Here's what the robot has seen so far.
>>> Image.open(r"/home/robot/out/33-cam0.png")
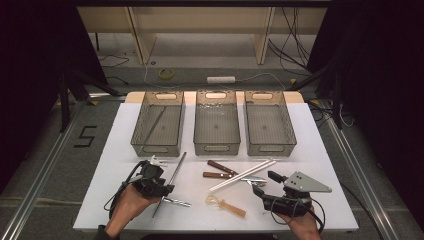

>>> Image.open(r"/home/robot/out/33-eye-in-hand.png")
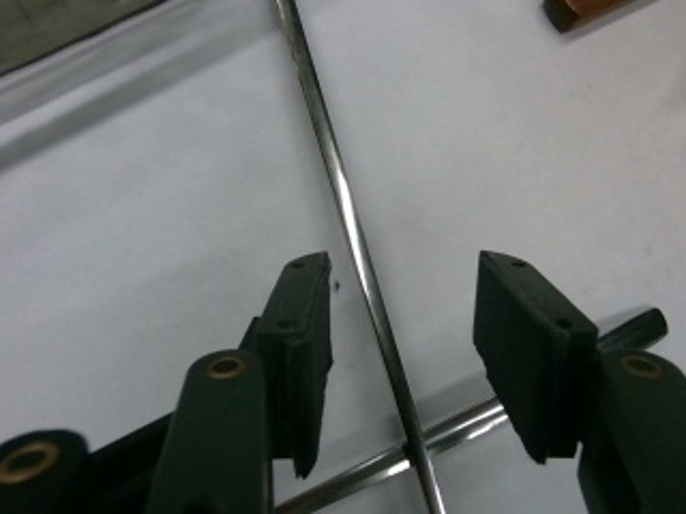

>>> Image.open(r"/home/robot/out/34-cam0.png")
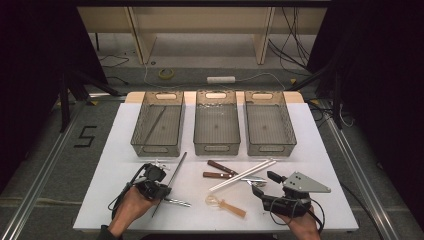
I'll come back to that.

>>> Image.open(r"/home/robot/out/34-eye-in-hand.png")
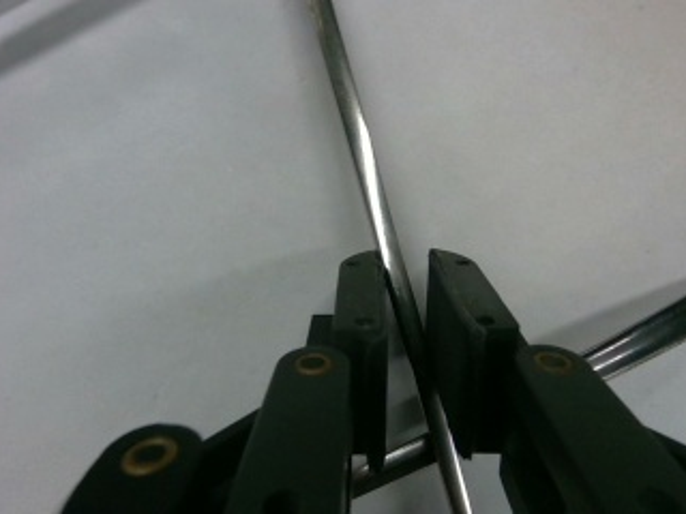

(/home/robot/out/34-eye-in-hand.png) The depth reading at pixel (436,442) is one hundred one millimetres.
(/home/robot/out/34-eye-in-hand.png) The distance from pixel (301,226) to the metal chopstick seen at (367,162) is twenty-three millimetres.
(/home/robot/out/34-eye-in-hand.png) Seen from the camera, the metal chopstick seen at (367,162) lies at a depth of one hundred fifteen millimetres.
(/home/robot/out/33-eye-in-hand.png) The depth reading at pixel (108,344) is one hundred twenty-nine millimetres.
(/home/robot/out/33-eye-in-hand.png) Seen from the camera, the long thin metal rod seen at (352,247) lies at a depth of one hundred thirty-eight millimetres.
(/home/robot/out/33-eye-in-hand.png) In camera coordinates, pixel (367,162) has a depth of one hundred forty-four millimetres.
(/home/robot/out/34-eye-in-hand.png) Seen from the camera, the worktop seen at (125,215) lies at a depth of one hundred twelve millimetres.
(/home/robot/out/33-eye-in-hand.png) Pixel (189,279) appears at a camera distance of one hundred thirty-four millimetres.
